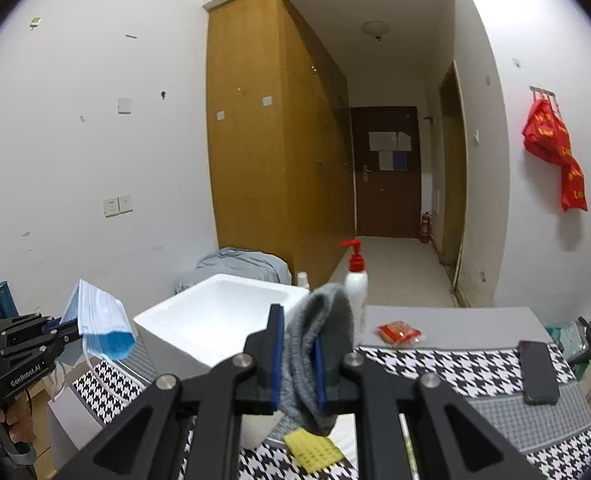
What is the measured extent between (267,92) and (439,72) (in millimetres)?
2018

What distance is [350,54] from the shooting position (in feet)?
8.139

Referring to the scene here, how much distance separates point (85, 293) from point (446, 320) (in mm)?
608

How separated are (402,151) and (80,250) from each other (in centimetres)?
387.5

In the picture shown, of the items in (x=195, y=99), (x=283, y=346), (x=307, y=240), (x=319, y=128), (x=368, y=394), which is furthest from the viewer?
(x=319, y=128)

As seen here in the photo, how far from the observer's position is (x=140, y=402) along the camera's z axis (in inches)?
2.05

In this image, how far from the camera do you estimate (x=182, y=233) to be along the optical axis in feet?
4.770

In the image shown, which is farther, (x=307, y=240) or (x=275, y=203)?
(x=307, y=240)

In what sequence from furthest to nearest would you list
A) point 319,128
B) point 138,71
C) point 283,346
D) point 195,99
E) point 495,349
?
point 319,128, point 195,99, point 138,71, point 495,349, point 283,346

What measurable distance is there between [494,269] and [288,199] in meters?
1.325

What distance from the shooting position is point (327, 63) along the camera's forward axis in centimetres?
228.5

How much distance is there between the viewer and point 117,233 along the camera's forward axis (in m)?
1.018

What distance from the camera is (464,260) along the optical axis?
67.63 inches

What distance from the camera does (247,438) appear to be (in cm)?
21.9

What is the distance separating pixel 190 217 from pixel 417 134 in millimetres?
3338

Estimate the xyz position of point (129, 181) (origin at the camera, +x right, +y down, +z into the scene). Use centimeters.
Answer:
(-85.2, -30.7, 106.3)

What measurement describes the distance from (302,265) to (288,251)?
22.5 centimetres

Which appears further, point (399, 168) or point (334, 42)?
point (399, 168)

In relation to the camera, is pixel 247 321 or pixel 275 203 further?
pixel 275 203

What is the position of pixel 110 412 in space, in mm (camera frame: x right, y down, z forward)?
(-305, 280, 252)

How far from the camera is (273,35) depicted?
121.9cm

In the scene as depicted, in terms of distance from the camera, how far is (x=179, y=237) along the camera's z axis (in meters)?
1.427

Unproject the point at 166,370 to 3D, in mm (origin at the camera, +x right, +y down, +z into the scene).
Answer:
(-161, 161, 252)
